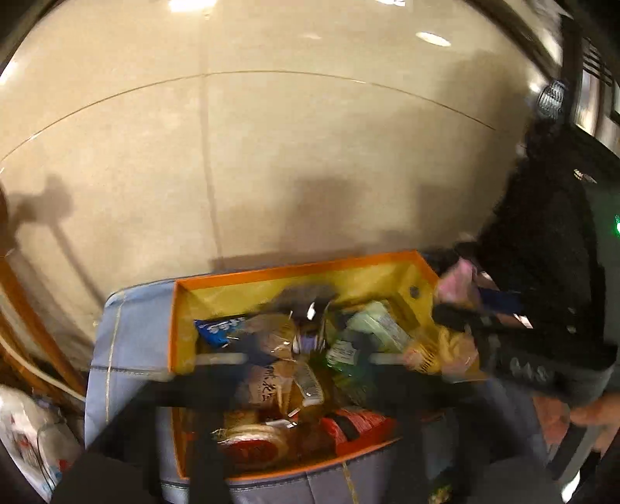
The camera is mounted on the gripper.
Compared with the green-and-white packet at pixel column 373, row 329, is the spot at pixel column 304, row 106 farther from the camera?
no
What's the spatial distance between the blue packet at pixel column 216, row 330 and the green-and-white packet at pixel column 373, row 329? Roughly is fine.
around 206 millimetres
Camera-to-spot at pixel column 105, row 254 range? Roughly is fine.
around 301 millimetres
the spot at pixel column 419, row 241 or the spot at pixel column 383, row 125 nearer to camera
the spot at pixel column 383, row 125
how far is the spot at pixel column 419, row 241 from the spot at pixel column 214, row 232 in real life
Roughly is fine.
around 368 millimetres
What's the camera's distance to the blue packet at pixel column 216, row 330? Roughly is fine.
around 286 millimetres
